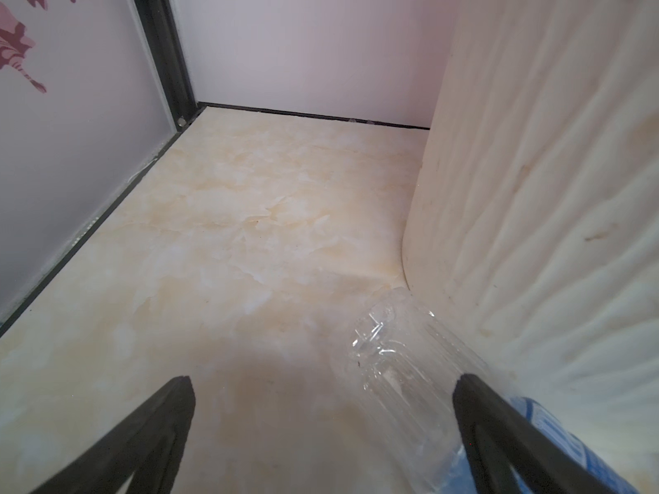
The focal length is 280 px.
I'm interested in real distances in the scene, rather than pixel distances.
[request] how far apart the spot at pixel (548,203) and the spot at pixel (280,329)
[reply] Roughly 0.161 m.
[request] Between the spot at pixel (391,36) and the spot at pixel (217,336), how far is it?
[reply] Roughly 0.383 m.
[request] For this image, determine the depth of the spot at pixel (280,329).
[reply] Roughly 0.194 m.
